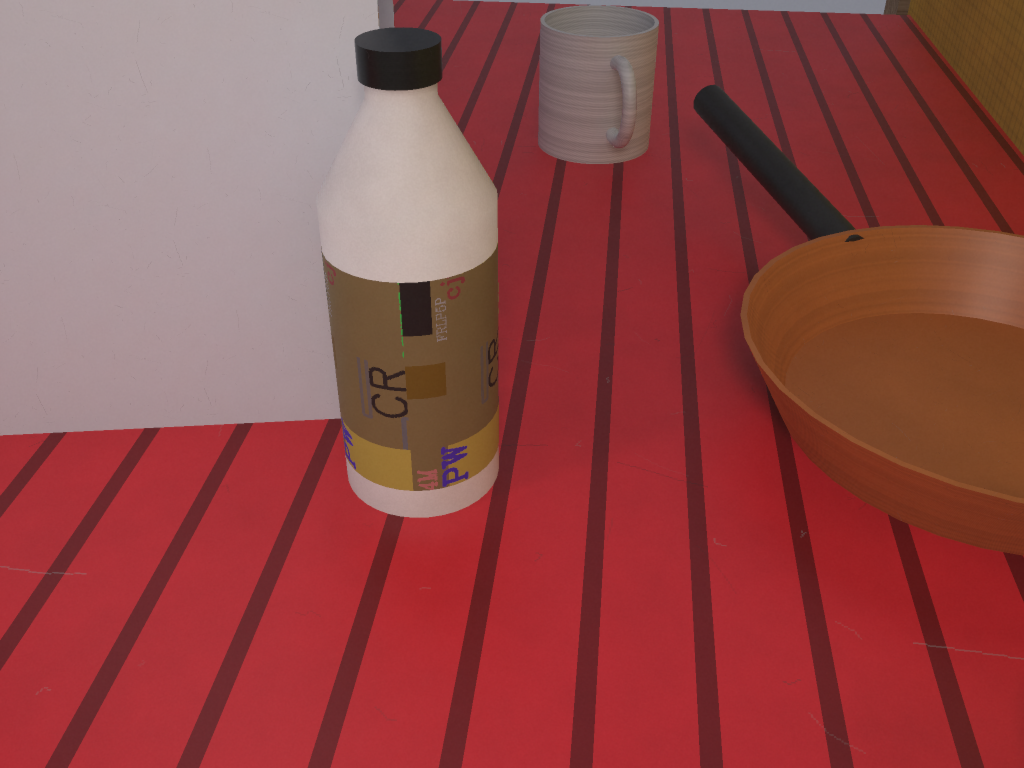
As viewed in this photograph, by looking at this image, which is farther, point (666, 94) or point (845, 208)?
point (666, 94)

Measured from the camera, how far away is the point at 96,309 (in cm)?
43.9

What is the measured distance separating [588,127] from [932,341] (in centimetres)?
30.5

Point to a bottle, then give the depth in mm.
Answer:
(412,288), 363 mm

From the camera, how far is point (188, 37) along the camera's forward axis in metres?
0.378

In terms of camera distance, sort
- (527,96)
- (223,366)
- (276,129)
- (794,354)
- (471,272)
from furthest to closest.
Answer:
(527,96)
(794,354)
(223,366)
(276,129)
(471,272)

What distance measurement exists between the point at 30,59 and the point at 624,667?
0.316m

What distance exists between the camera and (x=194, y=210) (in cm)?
41.7

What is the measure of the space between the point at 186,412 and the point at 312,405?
5.9cm

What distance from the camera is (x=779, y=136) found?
0.793m

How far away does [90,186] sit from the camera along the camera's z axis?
40.7cm

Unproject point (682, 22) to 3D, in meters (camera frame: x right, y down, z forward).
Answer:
(0.181, -0.384, 1.064)

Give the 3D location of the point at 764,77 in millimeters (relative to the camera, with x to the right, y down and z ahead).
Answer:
(230, -280, 914)

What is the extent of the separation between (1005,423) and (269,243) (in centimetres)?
35.1

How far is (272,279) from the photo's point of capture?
0.439 metres

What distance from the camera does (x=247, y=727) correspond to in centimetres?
34.0

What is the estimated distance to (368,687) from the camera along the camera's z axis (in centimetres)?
35.4

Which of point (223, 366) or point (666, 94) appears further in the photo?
point (666, 94)
